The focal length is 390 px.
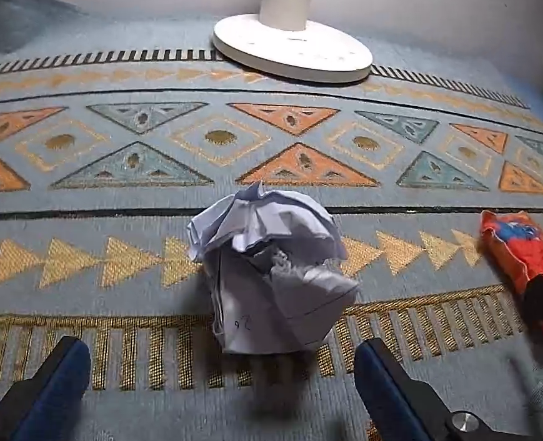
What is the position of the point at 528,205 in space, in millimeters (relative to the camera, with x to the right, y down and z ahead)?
(201, -14, 250)

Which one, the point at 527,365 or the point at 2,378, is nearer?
the point at 2,378

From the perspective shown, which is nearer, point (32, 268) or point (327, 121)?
point (32, 268)

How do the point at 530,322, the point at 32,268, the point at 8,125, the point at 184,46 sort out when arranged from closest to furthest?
the point at 32,268 → the point at 530,322 → the point at 8,125 → the point at 184,46

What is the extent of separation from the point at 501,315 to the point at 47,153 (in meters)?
0.267

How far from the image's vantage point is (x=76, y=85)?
0.256m

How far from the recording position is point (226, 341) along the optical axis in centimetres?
11.3

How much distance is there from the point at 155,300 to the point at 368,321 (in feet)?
0.290

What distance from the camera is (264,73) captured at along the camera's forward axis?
307 millimetres

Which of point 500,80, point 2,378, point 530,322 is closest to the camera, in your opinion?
point 2,378

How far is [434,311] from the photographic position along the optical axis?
16.5 cm

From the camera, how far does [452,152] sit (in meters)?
0.276

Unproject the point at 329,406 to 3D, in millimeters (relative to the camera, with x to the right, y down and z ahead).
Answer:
(23, 66, 126)

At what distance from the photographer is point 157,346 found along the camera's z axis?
0.430ft

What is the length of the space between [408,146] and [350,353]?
17.5 cm

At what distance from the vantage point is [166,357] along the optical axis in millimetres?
129

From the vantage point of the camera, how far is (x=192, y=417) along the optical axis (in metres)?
0.115

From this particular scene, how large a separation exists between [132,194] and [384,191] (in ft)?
0.464

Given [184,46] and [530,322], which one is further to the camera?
[184,46]

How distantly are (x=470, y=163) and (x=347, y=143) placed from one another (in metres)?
0.108

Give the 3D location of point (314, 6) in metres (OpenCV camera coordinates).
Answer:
(0.059, -0.256, 0.410)

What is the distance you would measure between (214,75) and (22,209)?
18.7 cm

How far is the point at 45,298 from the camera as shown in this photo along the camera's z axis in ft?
0.438
